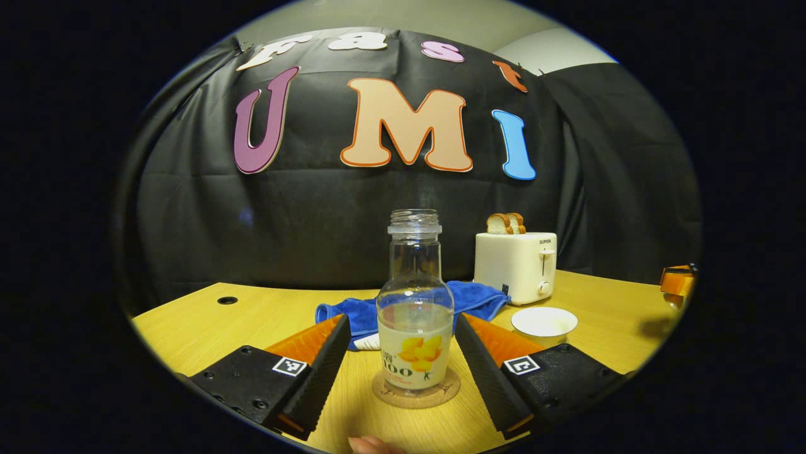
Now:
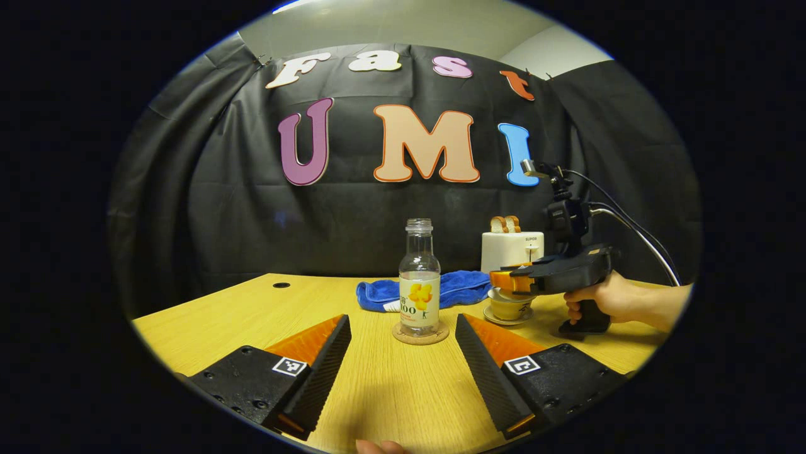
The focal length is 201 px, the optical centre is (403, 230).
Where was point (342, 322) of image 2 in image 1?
on the gripper
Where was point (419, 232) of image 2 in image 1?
moved
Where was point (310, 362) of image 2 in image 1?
on the gripper
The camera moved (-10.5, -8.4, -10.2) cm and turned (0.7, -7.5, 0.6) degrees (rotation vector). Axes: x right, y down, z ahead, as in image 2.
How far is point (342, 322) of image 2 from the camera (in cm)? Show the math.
In image 1: it moves with the camera, so can't triangulate
Estimated depth ≈ 11.9 cm
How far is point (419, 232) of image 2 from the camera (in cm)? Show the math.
In image 1: it moved, so can't triangulate
Estimated depth ≈ 26.7 cm
